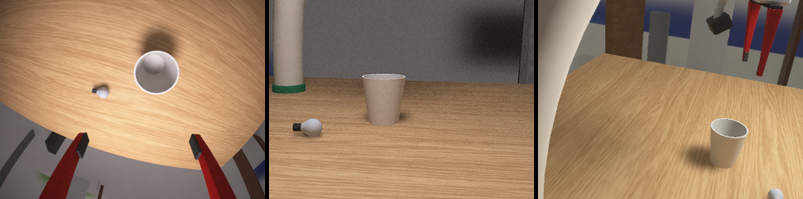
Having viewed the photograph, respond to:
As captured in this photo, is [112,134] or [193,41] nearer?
[193,41]

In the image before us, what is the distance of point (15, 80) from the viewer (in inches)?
13.38

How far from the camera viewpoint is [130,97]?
33.1cm

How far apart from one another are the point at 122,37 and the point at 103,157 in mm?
2065

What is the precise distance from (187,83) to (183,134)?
0.181m

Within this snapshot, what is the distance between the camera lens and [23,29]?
0.816 feet

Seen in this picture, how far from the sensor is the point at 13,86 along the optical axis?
35.4 cm

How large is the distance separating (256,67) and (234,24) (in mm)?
161

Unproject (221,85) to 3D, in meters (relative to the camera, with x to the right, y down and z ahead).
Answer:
(0.251, -0.043, 0.286)

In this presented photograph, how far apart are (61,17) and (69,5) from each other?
3.6 centimetres

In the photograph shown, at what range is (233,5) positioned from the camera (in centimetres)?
17.6

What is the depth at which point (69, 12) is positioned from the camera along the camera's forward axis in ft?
0.767

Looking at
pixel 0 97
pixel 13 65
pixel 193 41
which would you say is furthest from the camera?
pixel 0 97

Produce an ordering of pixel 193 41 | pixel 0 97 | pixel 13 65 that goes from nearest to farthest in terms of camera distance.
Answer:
1. pixel 193 41
2. pixel 13 65
3. pixel 0 97

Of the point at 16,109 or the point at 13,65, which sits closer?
the point at 13,65

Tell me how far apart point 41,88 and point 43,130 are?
2.083 m

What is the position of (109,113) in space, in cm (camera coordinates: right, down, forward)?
(-7.0, 4.1, 36.3)

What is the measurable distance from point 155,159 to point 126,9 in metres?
0.510

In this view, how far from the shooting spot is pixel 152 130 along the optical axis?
37.9 centimetres

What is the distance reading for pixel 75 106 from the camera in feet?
1.193

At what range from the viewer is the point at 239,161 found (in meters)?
0.937

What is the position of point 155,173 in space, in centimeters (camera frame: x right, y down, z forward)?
(44.2, 142.0, 206.4)
